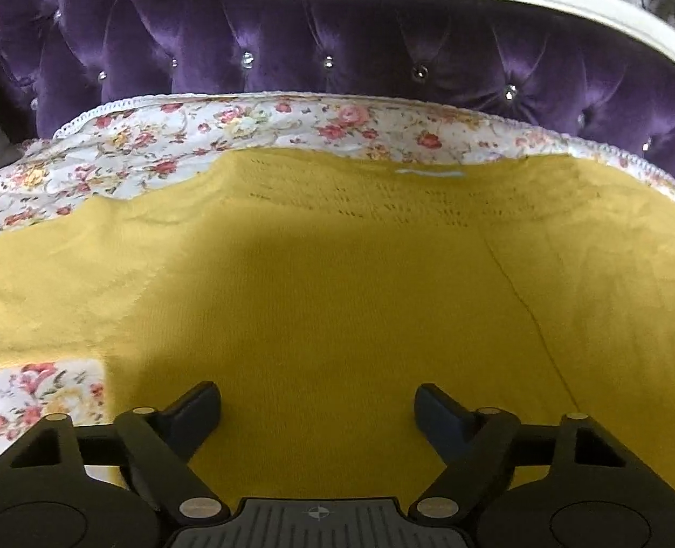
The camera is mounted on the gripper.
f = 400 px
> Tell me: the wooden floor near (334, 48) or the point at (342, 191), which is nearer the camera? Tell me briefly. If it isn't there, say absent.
absent
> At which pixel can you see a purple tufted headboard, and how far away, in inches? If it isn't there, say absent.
(323, 35), 14.8 in
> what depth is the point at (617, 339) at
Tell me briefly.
Approximately 7.5 in.
